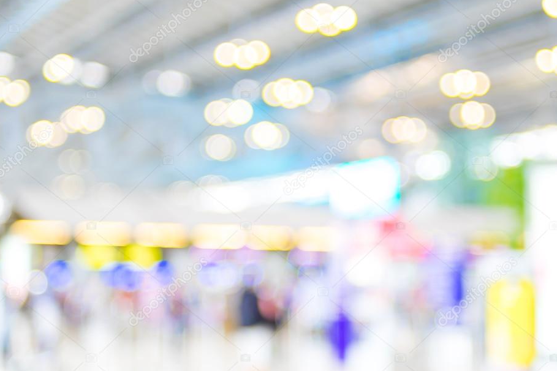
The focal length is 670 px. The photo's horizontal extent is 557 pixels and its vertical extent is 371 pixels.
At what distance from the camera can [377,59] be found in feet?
41.5

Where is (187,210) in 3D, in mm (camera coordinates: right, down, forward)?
(-1659, 455, 12237)

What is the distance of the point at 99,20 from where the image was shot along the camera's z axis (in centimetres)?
1061

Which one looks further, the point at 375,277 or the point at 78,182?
the point at 78,182

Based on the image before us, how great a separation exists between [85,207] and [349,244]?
18.5ft

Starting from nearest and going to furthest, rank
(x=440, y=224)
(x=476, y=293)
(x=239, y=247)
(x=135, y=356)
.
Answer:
1. (x=476, y=293)
2. (x=135, y=356)
3. (x=440, y=224)
4. (x=239, y=247)

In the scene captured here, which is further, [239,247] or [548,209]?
[239,247]

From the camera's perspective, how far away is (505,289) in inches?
225

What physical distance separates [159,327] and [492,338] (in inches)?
227

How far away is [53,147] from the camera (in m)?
22.3

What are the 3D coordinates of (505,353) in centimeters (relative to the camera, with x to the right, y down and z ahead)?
(196, 145, 571)

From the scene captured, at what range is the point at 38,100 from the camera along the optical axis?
49.7 feet

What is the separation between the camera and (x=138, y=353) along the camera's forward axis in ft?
34.2

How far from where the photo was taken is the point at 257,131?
609 inches

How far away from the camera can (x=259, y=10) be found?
10.3 m

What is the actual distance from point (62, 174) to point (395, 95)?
19510 millimetres

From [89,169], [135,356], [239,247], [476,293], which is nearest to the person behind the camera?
[476,293]

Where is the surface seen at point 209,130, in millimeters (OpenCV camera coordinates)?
(-2040, -1649, 19904)

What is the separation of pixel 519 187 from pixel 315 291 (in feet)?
10.9

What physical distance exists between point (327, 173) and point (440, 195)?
2766 mm

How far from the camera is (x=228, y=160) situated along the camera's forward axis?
2445 centimetres

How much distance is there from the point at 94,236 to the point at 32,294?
2481 millimetres

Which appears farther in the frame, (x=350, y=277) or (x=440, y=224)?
(x=440, y=224)
